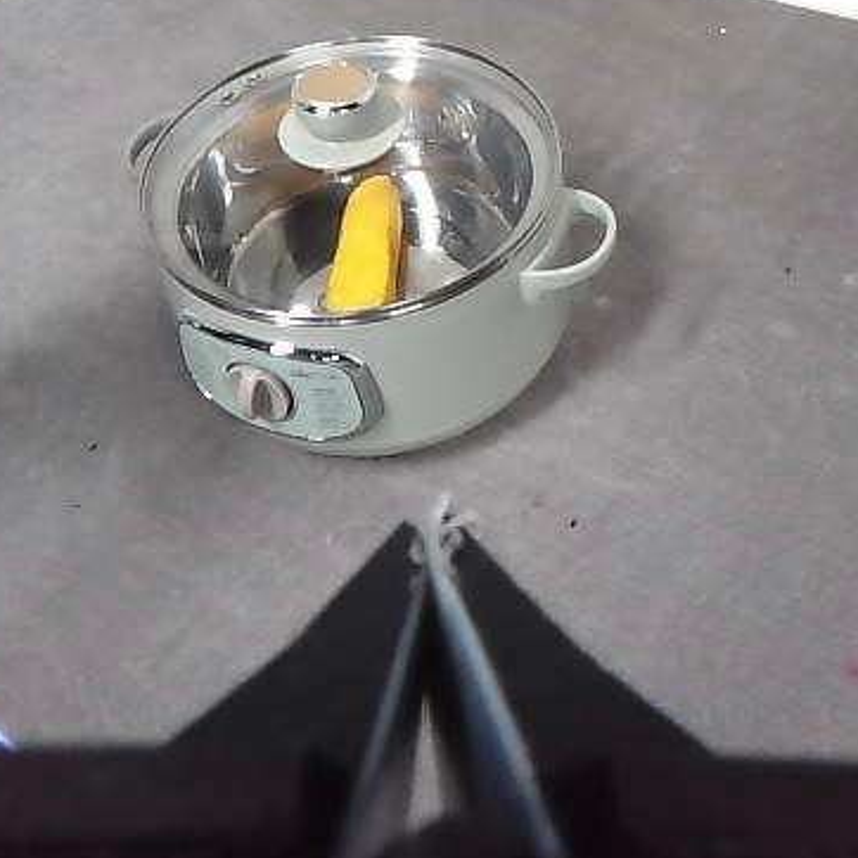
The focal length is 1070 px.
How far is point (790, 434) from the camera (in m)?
0.612
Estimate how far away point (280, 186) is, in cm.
67.1
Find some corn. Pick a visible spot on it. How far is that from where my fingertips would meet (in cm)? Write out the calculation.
Where the fingertips would meet: at (449, 597), depth: about 12.3 cm
Corn: at (368, 245), depth: about 63.8 cm
Ahead = object depth - fingertip depth = 63.8 - 12.3 = 51.5 cm
Right of the fingertips: about -4.4 cm
Down from the fingertips: about -8.7 cm
Total distance = sqrt(ahead^2 + right^2 + down^2) = sqrt(51.5^2 + (-4.4)^2 + (-8.7)^2) = 52.4 cm
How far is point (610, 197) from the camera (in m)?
0.751
